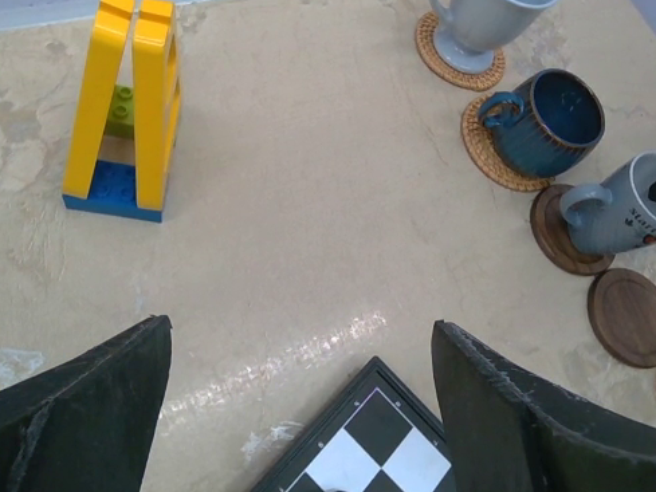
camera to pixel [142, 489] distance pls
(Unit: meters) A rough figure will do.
0.31
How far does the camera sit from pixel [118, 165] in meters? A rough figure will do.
0.36
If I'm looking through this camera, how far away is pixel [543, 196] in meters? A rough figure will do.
0.48
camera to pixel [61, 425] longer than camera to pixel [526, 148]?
no
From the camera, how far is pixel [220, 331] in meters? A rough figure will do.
0.36
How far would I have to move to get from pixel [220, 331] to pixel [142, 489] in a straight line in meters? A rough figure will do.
0.11
